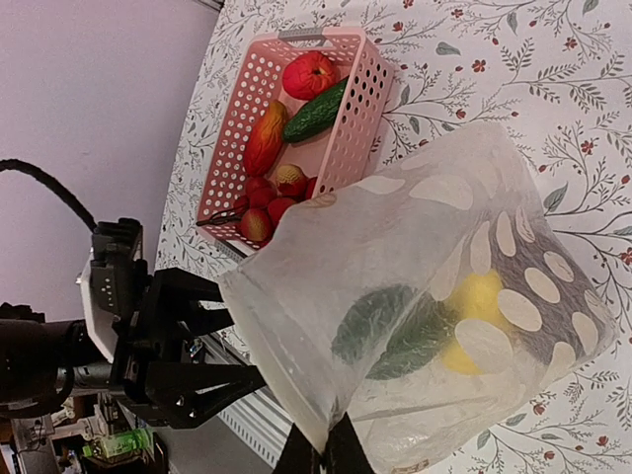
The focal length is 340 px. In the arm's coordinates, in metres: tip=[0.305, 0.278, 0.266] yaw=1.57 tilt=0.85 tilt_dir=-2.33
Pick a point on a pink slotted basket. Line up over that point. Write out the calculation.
Pink slotted basket: pixel (370, 94)
Going straight down, the gripper lands at: (490, 306)
Error right in the picture ≈ -0.099 m
Error up in the picture ≈ 0.230 m
Picture right, in the arm's axes = (cos(yaw), sin(yaw)) = (cos(1.57), sin(1.57)) = (0.001, 1.000)
Picture up, in the arm's axes = (-sin(yaw), cos(yaw)) = (-1.000, 0.001)
Move = error right * picture right + error up * picture up = -0.099 * (0.001, 1.000) + 0.230 * (-1.000, 0.001) = (-0.230, -0.099) m
Target = tip + move = (0.305, 0.278) + (-0.230, -0.099) = (0.075, 0.179) m
Distance to move = sqrt((-0.230)^2 + (-0.099)^2) = 0.250 m
Already lined up (within 0.02 m)? 0.250 >= 0.02, so no
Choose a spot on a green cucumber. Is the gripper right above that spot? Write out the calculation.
Green cucumber: pixel (316, 111)
Going straight down, the gripper lands at: (490, 306)
Error right in the picture ≈ -0.174 m
Error up in the picture ≈ 0.232 m
Picture right, in the arm's axes = (cos(yaw), sin(yaw)) = (cos(1.57), sin(1.57)) = (0.001, 1.000)
Picture up, in the arm's axes = (-sin(yaw), cos(yaw)) = (-1.000, 0.001)
Move = error right * picture right + error up * picture up = -0.174 * (0.001, 1.000) + 0.232 * (-1.000, 0.001) = (-0.232, -0.174) m
Target = tip + move = (0.305, 0.278) + (-0.232, -0.174) = (0.073, 0.104) m
Distance to move = sqrt((-0.232)^2 + (-0.174)^2) = 0.290 m
Lined up (within 0.02 m)? 0.290 >= 0.02, so no
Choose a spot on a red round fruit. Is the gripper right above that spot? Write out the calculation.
Red round fruit: pixel (309, 74)
Going straight down, the gripper lands at: (490, 306)
Error right in the picture ≈ -0.171 m
Error up in the picture ≈ 0.278 m
Picture right, in the arm's axes = (cos(yaw), sin(yaw)) = (cos(1.57), sin(1.57)) = (0.001, 1.000)
Picture up, in the arm's axes = (-sin(yaw), cos(yaw)) = (-1.000, 0.001)
Move = error right * picture right + error up * picture up = -0.171 * (0.001, 1.000) + 0.278 * (-1.000, 0.001) = (-0.278, -0.171) m
Target = tip + move = (0.305, 0.278) + (-0.278, -0.171) = (0.027, 0.107) m
Distance to move = sqrt((-0.278)^2 + (-0.171)^2) = 0.326 m
Lined up (within 0.02 m)? 0.326 >= 0.02, so no
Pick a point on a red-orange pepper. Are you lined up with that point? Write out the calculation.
Red-orange pepper: pixel (265, 138)
Going straight down, the gripper lands at: (490, 306)
Error right in the picture ≈ -0.265 m
Error up in the picture ≈ 0.221 m
Picture right, in the arm's axes = (cos(yaw), sin(yaw)) = (cos(1.57), sin(1.57)) = (0.001, 1.000)
Picture up, in the arm's axes = (-sin(yaw), cos(yaw)) = (-1.000, 0.001)
Move = error right * picture right + error up * picture up = -0.265 * (0.001, 1.000) + 0.221 * (-1.000, 0.001) = (-0.221, -0.265) m
Target = tip + move = (0.305, 0.278) + (-0.221, -0.265) = (0.084, 0.013) m
Distance to move = sqrt((-0.221)^2 + (-0.265)^2) = 0.345 m
Lined up (within 0.02 m)? 0.345 >= 0.02, so no
